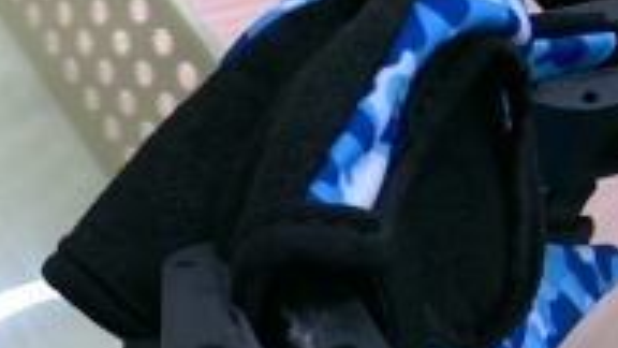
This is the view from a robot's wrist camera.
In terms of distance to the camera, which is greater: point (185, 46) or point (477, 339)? point (185, 46)
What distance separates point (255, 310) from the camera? approximately 8.4 centimeters
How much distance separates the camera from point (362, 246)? approximately 8.4 centimeters
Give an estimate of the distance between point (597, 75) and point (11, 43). approximately 23.5 centimeters
